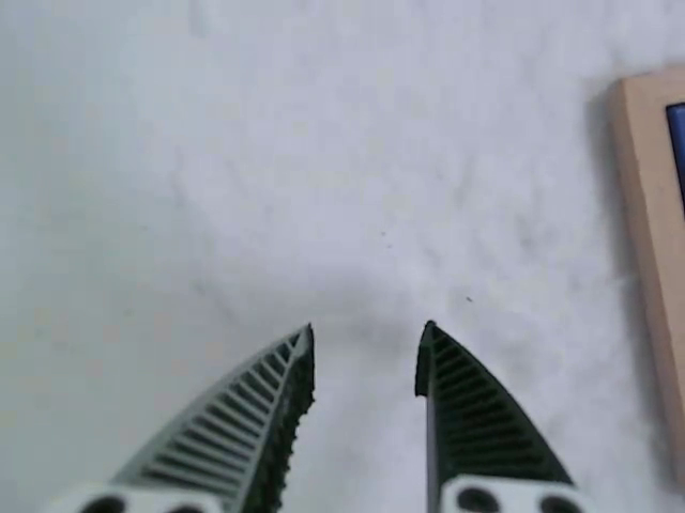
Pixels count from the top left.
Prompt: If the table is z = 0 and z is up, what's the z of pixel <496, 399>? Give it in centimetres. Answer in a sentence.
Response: Pixel <496, 399> is 4.0 centimeters above the table.

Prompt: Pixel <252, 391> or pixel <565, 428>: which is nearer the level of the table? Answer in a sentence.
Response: Of pixel <252, 391> and pixel <565, 428>, pixel <565, 428> is lower.

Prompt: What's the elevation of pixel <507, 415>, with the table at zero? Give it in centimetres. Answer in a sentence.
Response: Relative to the table, the height of pixel <507, 415> is 4.4 centimeters.

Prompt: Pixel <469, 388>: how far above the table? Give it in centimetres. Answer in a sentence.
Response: Pixel <469, 388> is 3.7 centimeters above the table.

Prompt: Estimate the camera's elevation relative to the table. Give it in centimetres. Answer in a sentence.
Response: The camera is 13.8 centimeters above the table.

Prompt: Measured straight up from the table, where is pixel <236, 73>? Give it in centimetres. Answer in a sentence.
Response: Measured up from the table, pixel <236, 73> is at 0.0 centimeters.

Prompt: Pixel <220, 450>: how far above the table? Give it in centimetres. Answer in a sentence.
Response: Pixel <220, 450> is 5.6 centimeters above the table.

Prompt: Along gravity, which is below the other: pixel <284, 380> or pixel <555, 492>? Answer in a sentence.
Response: The one that's lower is pixel <284, 380>.

